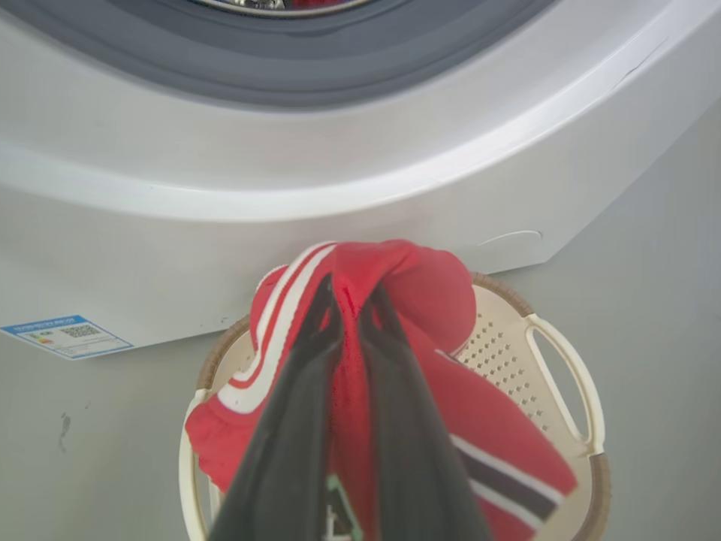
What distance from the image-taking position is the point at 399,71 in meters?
0.208

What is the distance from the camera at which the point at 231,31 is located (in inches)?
8.18

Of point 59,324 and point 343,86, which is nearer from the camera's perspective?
point 343,86

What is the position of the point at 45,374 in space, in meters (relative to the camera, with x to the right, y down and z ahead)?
(-0.380, 0.126, 0.436)

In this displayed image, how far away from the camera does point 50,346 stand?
1.236 feet

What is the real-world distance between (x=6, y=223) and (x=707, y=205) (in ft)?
2.909

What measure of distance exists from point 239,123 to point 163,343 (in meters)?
0.346

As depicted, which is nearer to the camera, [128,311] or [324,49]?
[324,49]

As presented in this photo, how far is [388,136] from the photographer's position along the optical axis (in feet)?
0.824

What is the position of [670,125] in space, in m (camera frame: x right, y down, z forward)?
(0.238, -0.111, 0.274)

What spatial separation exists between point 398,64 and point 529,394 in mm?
307

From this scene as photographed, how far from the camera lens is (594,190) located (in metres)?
0.336

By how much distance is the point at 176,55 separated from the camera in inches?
6.87

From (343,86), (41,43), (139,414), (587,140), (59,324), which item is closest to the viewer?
(41,43)

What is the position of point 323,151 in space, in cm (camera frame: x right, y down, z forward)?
(-2.5, -8.1, 25.0)

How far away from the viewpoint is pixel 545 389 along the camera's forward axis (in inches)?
13.08

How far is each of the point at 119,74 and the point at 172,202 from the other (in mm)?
85

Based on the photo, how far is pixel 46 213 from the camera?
21.6 centimetres

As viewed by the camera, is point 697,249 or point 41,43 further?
point 697,249

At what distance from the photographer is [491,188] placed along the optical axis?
0.296 m

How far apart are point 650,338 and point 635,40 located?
16.42 inches

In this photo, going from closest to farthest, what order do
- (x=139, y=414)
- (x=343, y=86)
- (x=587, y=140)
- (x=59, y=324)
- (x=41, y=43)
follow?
1. (x=41, y=43)
2. (x=343, y=86)
3. (x=587, y=140)
4. (x=59, y=324)
5. (x=139, y=414)
